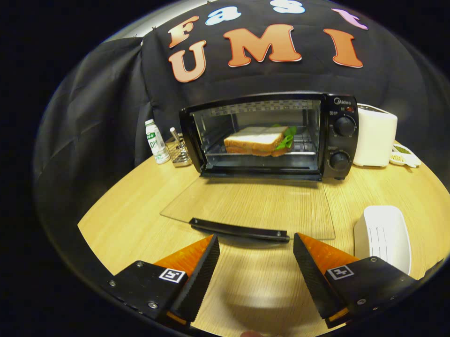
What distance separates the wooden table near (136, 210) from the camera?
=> The wooden table near (136, 210) sits about 0.355m away.
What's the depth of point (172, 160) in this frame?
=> 0.477m from the camera.
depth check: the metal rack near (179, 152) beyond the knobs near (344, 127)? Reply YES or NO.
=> YES
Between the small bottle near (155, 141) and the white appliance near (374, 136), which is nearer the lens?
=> It looks like the white appliance is nearer.
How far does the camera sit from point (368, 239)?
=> Maybe 0.097m.
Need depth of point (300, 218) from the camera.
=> That's 0.213m.
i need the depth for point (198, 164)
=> Its depth is about 0.345m.
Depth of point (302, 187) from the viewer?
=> Somewhere near 0.265m.
